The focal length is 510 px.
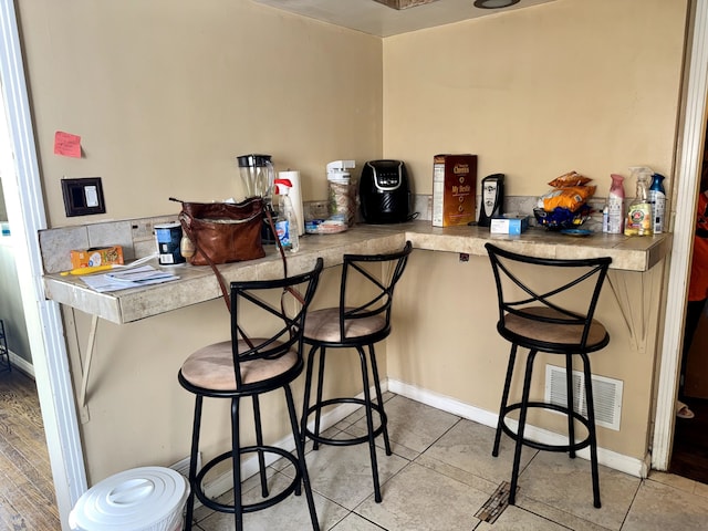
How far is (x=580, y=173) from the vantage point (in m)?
2.24

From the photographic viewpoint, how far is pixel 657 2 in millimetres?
1958

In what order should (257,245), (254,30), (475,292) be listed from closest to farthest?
(257,245), (254,30), (475,292)

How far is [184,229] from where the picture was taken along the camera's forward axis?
65.0 inches

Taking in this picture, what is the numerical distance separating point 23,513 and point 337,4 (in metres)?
2.53

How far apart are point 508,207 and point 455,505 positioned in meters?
1.37

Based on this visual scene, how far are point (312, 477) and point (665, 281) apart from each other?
1.74 m

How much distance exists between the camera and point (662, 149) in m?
2.03

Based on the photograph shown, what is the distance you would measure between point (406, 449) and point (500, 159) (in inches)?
58.6

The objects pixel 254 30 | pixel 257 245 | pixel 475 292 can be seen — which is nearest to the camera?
pixel 257 245

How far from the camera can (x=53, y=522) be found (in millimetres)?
2047

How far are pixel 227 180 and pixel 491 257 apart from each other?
1116 millimetres

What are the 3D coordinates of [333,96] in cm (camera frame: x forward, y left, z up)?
(255, 10, 85)

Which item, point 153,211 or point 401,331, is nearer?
point 153,211

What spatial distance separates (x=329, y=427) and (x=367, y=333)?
91cm

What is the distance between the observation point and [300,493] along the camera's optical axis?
85.2 inches

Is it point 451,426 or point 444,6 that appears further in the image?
point 451,426

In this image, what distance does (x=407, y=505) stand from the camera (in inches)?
82.7

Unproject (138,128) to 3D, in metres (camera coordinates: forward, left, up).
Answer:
(1.80, 0.76, 0.48)

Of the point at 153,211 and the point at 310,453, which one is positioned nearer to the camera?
the point at 153,211

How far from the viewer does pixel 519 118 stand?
2.38 metres

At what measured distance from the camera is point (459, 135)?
259 cm

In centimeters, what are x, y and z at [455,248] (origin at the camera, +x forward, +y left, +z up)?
(221, -44, 7)
